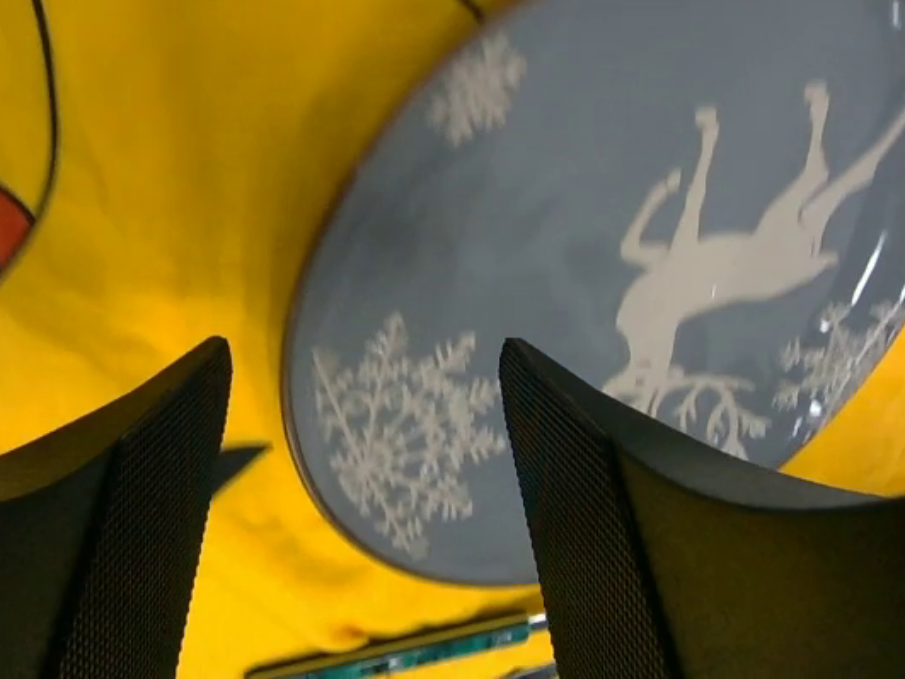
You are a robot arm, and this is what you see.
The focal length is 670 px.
Operator: Does the hand's line of travel pass the yellow cloth near x=246, y=12 at a distance of 0.04 metres or less?
(A) No
(B) Yes
Robot: (A)
Operator: Quick check: fingertips to the plate near x=655, y=179, along the approach axis, how far?
(A) 0.055 metres
(B) 0.034 metres
Robot: (A)
Operator: Which way is the plate near x=655, y=179, left or right of the gripper jaws?
(A) left
(B) right
Robot: (B)
Operator: How much approach distance remains between the fingertips and the yellow cloth near x=246, y=12?
(A) 0.048 metres
(B) 0.101 metres
(C) 0.011 metres
(D) 0.023 metres
Robot: (A)
